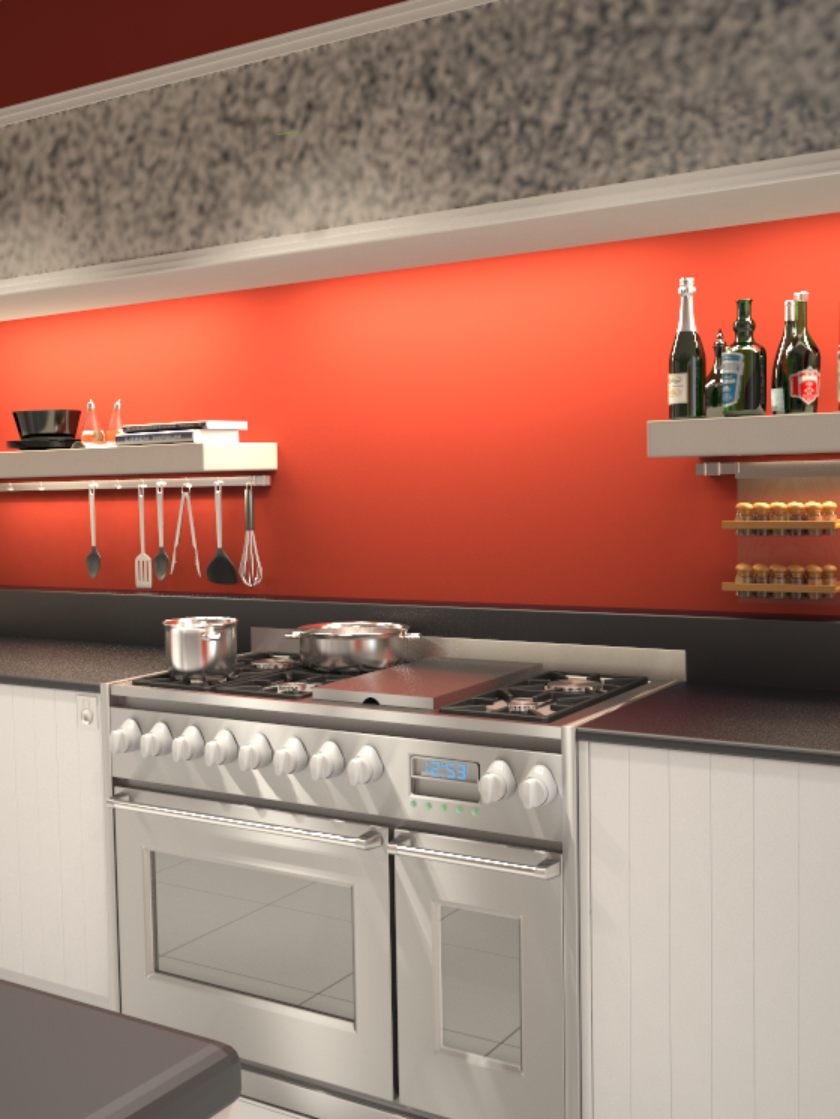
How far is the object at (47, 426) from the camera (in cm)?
447.3
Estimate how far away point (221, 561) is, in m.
4.220
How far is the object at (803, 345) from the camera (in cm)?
302.8
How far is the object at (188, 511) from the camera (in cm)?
430.7
